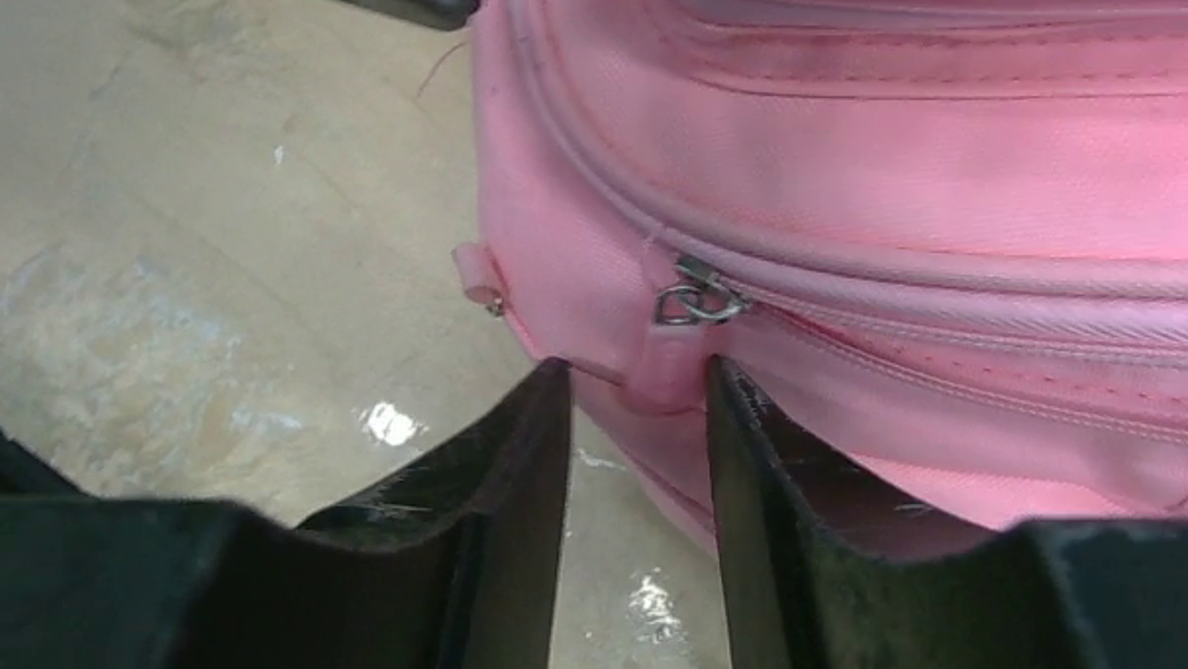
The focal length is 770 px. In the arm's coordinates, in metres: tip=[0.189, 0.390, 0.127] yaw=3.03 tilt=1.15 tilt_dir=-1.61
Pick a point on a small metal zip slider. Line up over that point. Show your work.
Small metal zip slider: at (694, 301)
Where the gripper would land: (635, 375)
Offset right in the picture ≈ 0.014 m
Offset up in the picture ≈ 0.007 m
Picture right, in the arm's axes = (cos(yaw), sin(yaw)) = (cos(3.03), sin(3.03)) = (-0.994, 0.111)
Picture up, in the arm's axes = (-sin(yaw), cos(yaw)) = (-0.111, -0.994)
Move = offset right × picture right + offset up × picture up = 0.014 × (-0.994, 0.111) + 0.007 × (-0.111, -0.994) = (-0.015, -0.005) m
Goal = tip + move = (0.189, 0.390) + (-0.015, -0.005) = (0.174, 0.385) m
Length of the move = √((-0.015)² + (-0.005)²) = 0.016 m
Lined up before the move (within 0.02 m)? 0.016 < 0.02, so yes
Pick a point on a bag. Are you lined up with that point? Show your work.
Bag: at (865, 93)
Where the gripper would land: (635, 375)
Offset right in the picture ≈ 0.040 m
Offset up in the picture ≈ 0.030 m
Picture right, in the arm's axes = (cos(yaw), sin(yaw)) = (cos(3.03), sin(3.03)) = (-0.994, 0.111)
Picture up, in the arm's axes = (-sin(yaw), cos(yaw)) = (-0.111, -0.994)
Move = offset right × picture right + offset up × picture up = 0.040 × (-0.994, 0.111) + 0.030 × (-0.111, -0.994) = (-0.043, -0.025) m
Goal = tip + move = (0.189, 0.390) + (-0.043, -0.025) = (0.146, 0.365) m
Length of the move = √((-0.043)² + (-0.025)²) = 0.050 m
Lined up (within 0.02 m)? 0.050 ≥ 0.02, so no
